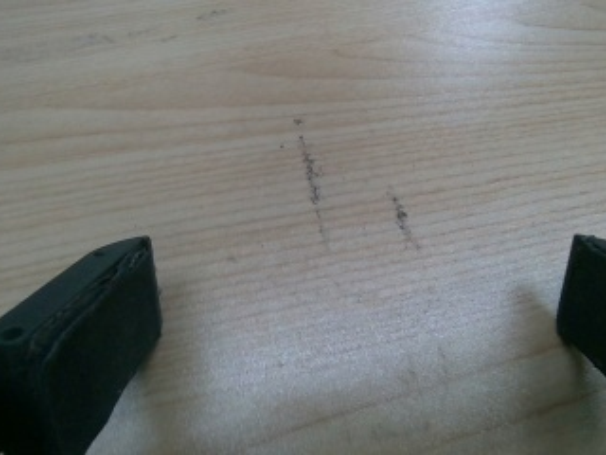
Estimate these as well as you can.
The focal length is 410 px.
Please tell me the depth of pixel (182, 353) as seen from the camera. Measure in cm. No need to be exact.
I'd say 10 cm.

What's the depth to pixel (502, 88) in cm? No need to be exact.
13 cm, roughly.

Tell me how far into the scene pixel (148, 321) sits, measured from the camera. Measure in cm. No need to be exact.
8 cm.

